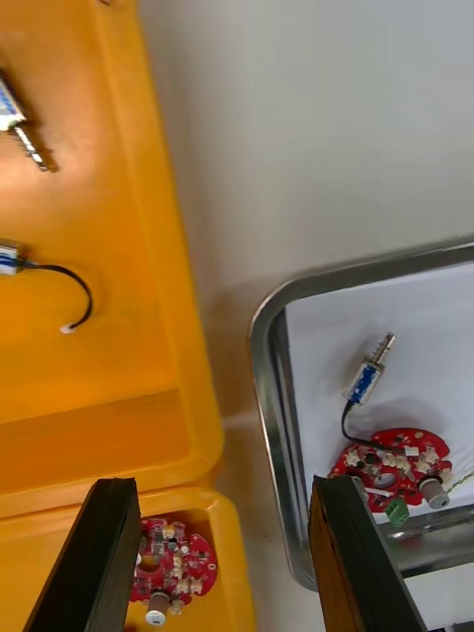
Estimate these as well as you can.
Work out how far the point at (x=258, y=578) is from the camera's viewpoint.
33.0 cm
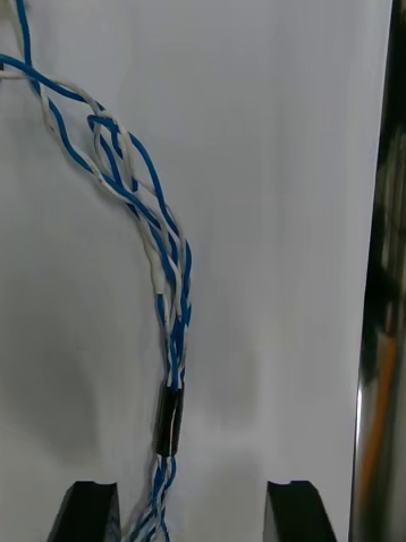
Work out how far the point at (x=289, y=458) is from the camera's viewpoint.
12.5 cm
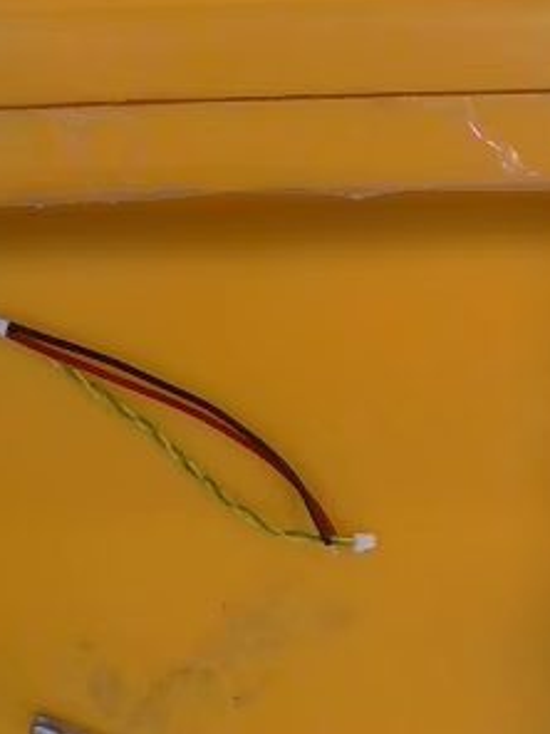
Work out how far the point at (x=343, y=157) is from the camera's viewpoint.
17.6 cm
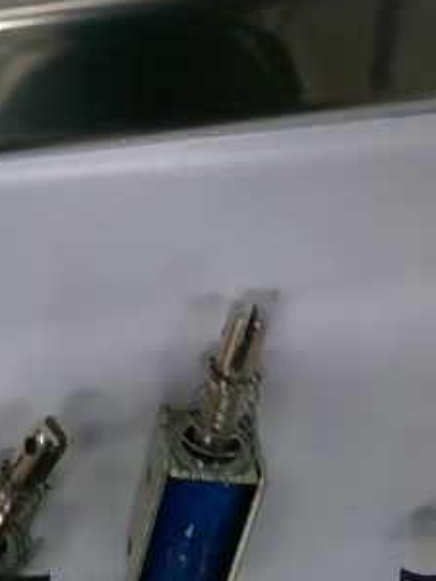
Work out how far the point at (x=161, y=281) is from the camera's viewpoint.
10.6 cm
